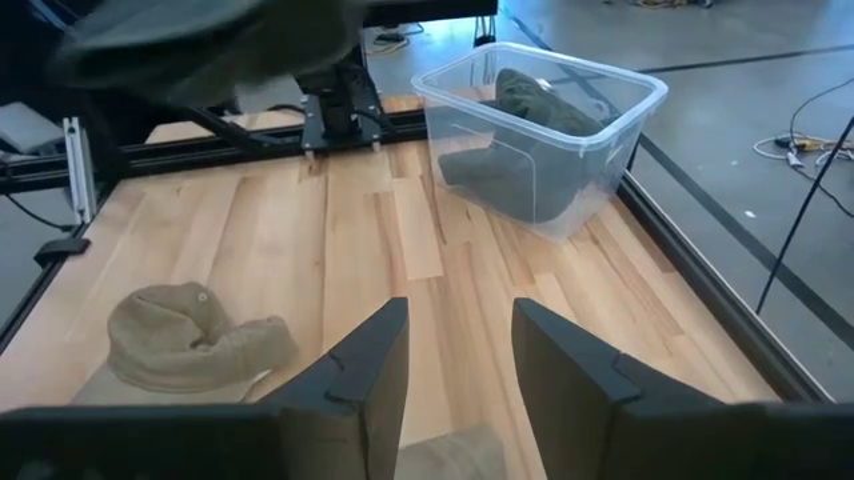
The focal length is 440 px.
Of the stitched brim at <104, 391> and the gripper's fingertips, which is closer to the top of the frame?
The gripper's fingertips.
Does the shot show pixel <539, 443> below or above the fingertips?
Below.
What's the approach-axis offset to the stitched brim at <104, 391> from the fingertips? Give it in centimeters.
19.4
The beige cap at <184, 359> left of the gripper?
Yep.
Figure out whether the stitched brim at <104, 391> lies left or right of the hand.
left
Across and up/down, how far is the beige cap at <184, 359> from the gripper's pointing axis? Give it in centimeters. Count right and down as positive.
-21.0, 16.1
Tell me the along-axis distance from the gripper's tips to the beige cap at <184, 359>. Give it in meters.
0.205
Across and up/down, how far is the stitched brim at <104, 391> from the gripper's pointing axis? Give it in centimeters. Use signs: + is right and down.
-27.6, 18.4
